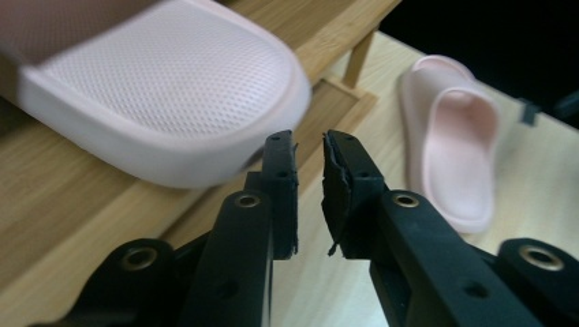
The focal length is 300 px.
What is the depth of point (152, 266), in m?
0.06
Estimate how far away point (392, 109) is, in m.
0.42
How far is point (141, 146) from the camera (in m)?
0.12
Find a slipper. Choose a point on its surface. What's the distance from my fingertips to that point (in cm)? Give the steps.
Where the fingertips would meet: pixel (302, 150), depth: about 10.8 cm
Slipper: pixel (451, 113), depth: about 37.5 cm
Ahead = object depth - fingertip depth = 37.5 - 10.8 = 26.7 cm
Right of the fingertips: about 20.1 cm
Down from the fingertips: about -5.9 cm
Straight-line distance = sqrt(ahead^2 + right^2 + down^2) = sqrt(26.7^2 + 20.1^2 + (-5.9)^2) = 33.9 cm
